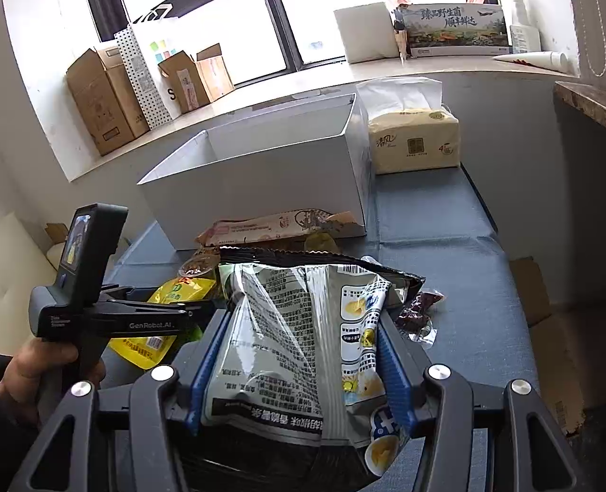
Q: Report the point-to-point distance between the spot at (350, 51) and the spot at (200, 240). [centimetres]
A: 73.7 centimeters
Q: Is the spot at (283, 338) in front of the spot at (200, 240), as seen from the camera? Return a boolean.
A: True
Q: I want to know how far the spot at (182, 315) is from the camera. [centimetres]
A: 22.3 centimeters
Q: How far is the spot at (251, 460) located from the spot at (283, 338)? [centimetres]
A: 4.4 centimeters
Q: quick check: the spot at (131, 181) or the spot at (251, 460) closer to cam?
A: The spot at (251, 460)
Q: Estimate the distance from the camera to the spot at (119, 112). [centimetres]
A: 76.9 centimeters
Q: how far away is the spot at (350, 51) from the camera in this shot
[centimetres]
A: 71.4 centimeters
